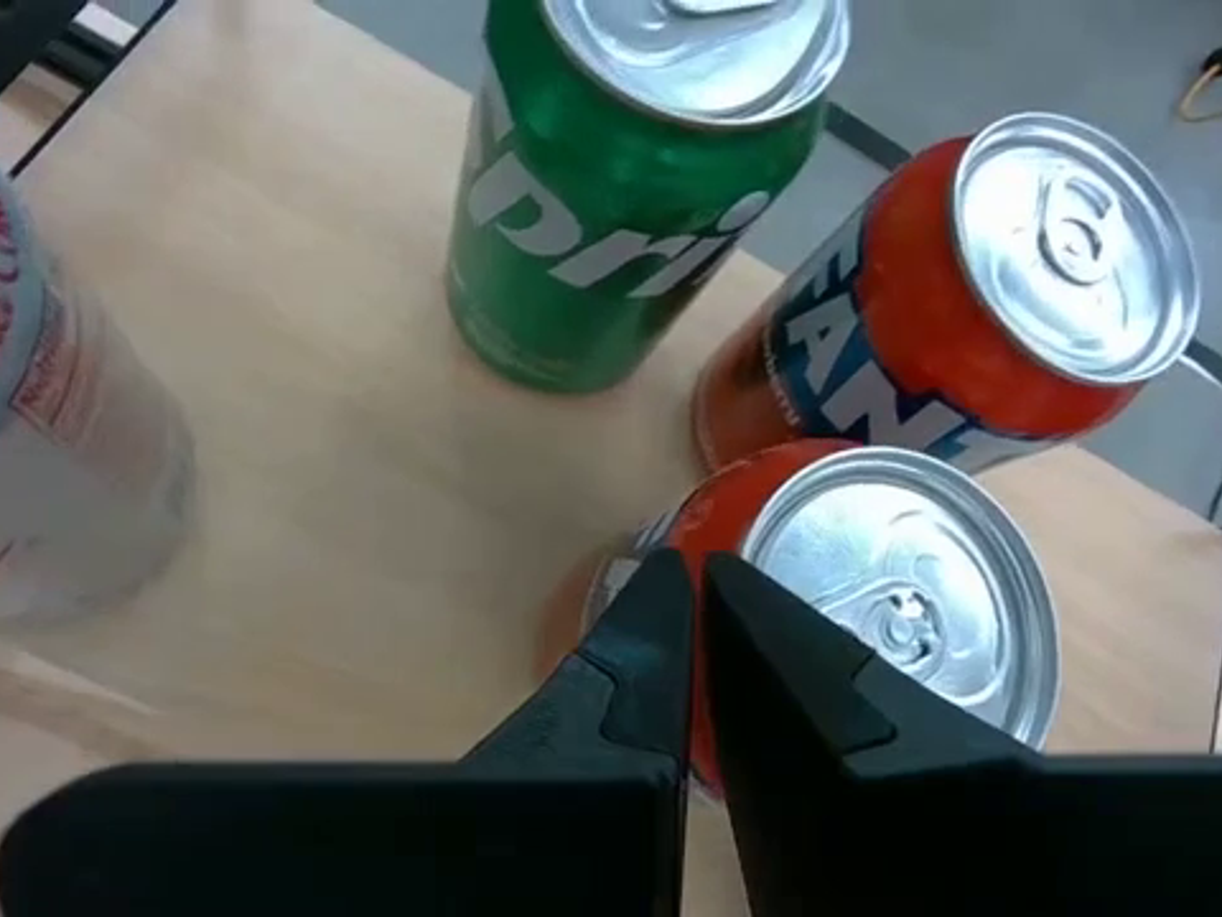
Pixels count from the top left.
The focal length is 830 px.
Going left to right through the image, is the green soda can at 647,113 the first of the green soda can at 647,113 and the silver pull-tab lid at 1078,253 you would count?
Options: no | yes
yes

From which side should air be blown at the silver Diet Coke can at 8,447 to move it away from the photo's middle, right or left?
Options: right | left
right

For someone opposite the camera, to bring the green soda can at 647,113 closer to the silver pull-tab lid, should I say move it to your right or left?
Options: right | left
left

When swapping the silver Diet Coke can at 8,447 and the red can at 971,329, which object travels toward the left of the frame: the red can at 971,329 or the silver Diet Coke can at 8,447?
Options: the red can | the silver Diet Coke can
the red can

